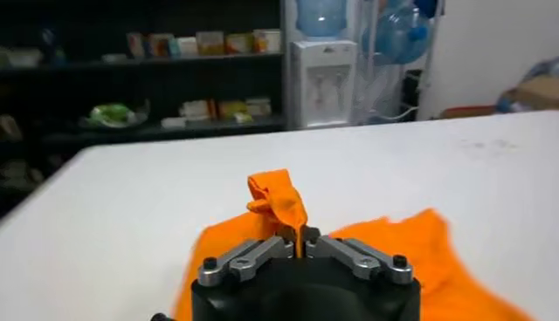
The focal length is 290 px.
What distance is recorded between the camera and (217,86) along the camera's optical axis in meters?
1.784

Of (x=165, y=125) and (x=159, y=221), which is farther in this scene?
(x=165, y=125)

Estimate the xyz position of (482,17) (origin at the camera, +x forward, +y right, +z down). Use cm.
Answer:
(181.6, 128.2, -93.5)

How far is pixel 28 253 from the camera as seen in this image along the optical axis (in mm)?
380

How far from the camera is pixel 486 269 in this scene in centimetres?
32.5

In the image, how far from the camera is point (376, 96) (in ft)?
6.502

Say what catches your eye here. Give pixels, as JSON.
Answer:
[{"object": "shirt", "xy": [279, 200]}]

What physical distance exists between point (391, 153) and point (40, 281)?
23.11 inches

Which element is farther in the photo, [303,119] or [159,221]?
[303,119]

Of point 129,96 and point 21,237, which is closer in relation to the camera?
point 21,237

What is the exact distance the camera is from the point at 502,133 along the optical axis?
0.640 metres

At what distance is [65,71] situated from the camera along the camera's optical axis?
1.636m

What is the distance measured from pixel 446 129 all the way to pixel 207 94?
1.460 metres

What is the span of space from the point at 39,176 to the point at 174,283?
1.868 metres

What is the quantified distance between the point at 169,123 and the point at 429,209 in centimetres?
154.7

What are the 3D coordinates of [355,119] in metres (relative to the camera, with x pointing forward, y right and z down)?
(1.878, 0.482, -0.288)

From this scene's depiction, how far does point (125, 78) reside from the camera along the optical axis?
1.693 m

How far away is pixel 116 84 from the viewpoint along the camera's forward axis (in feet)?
5.583
